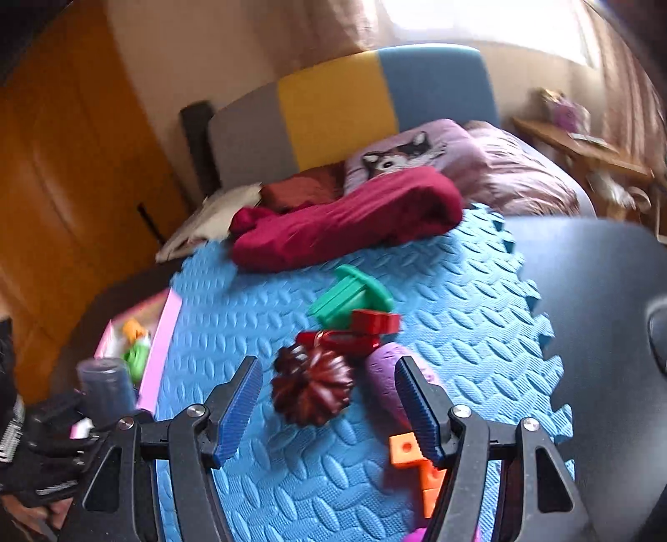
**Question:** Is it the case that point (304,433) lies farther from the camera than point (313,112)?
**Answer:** No

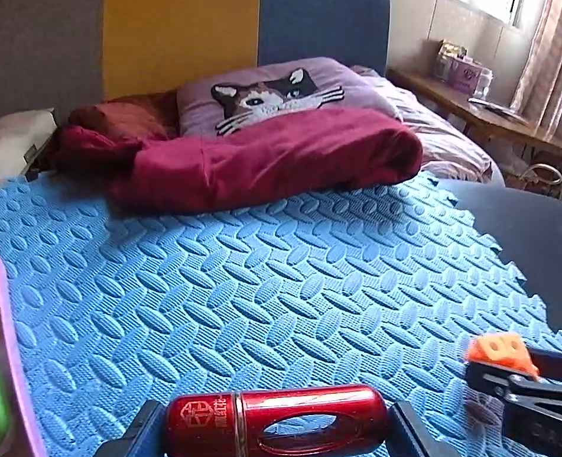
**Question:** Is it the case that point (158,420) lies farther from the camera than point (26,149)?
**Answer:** No

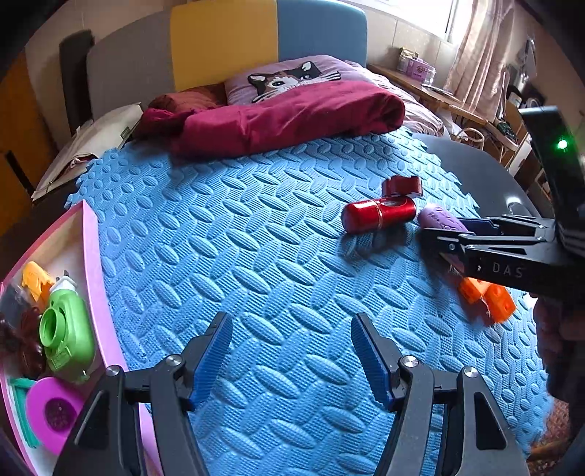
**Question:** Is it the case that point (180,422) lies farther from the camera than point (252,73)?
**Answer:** No

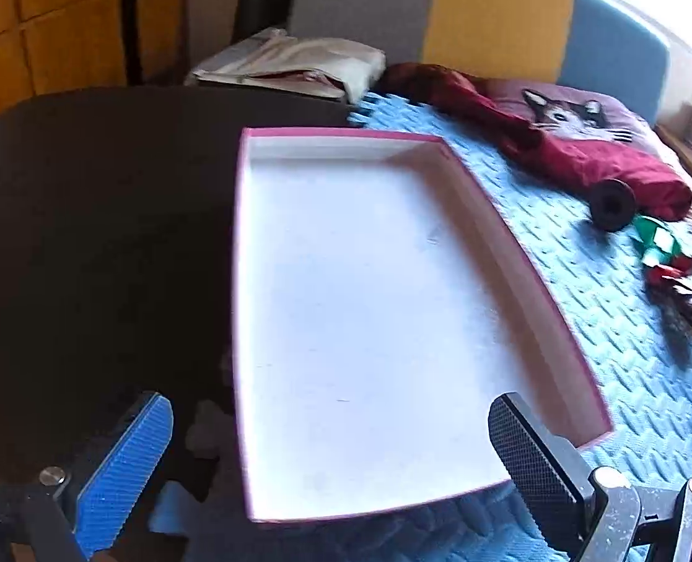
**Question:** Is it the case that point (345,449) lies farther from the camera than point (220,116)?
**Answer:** No

